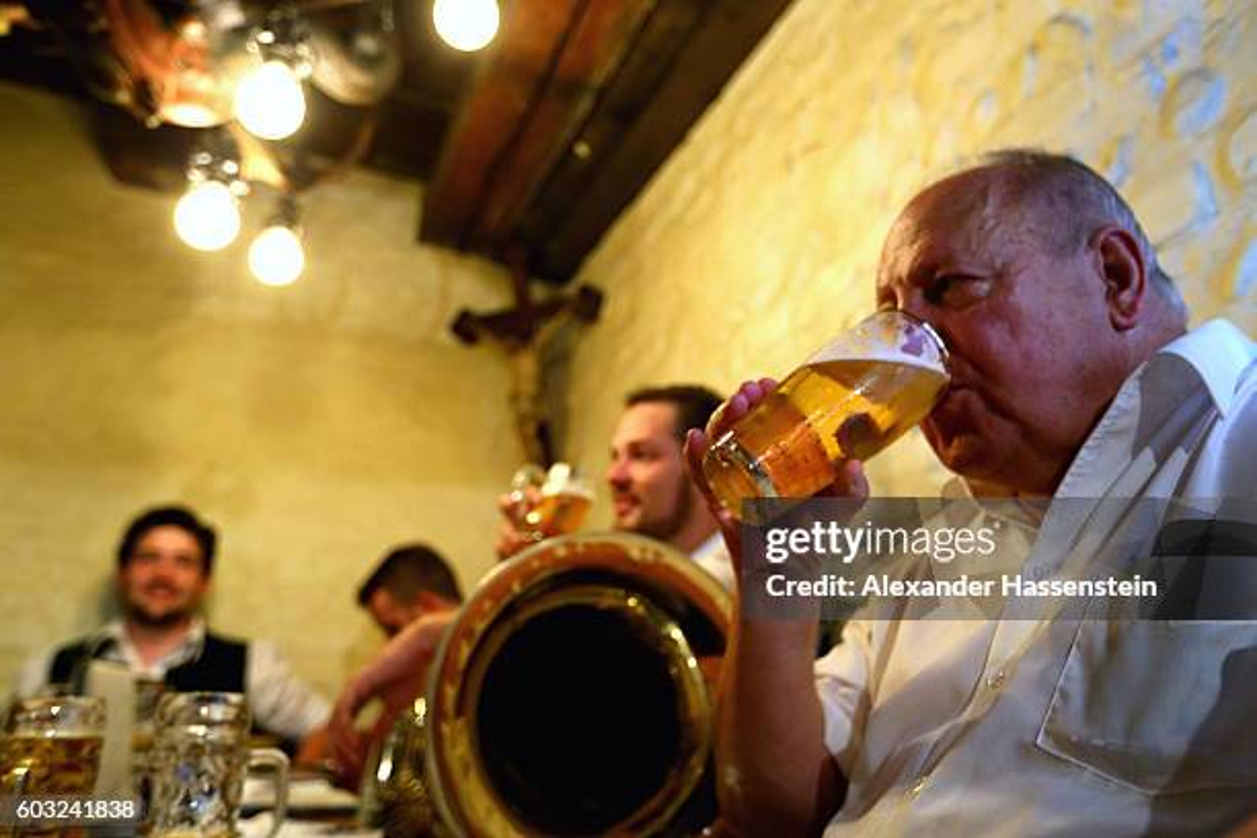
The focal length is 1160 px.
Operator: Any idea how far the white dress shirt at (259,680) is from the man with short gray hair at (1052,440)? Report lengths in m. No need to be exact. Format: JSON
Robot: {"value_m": 2.0}
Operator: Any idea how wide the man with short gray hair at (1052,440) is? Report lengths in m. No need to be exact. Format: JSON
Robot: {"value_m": 0.5}
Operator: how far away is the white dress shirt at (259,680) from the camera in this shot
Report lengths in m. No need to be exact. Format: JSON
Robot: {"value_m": 2.5}
